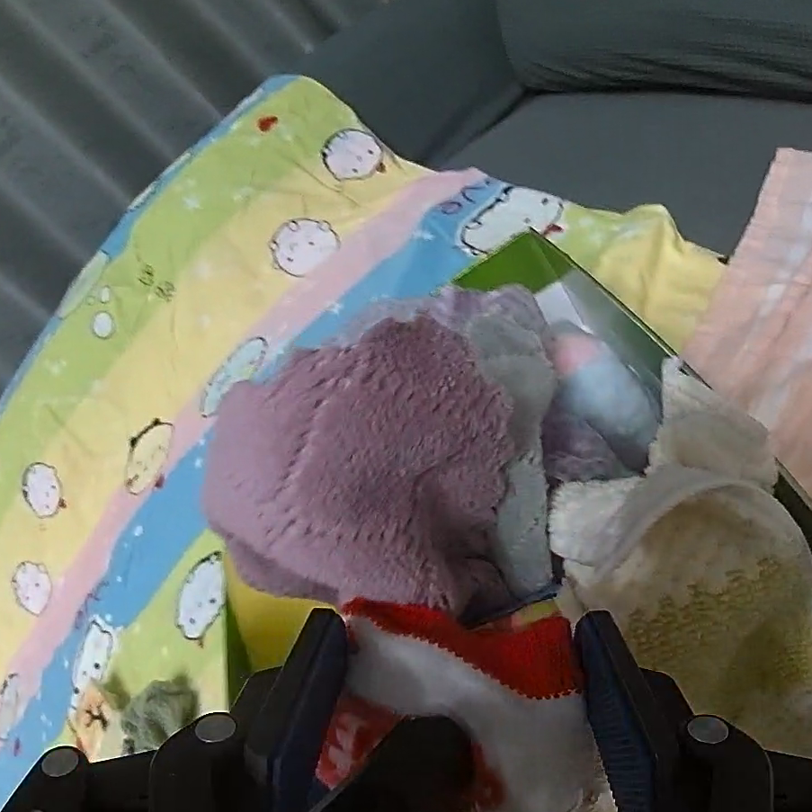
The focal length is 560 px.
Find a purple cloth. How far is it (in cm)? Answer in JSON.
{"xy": [352, 471], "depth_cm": 12.3}
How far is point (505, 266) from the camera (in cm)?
25.5
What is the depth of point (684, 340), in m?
0.26
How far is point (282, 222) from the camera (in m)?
0.56
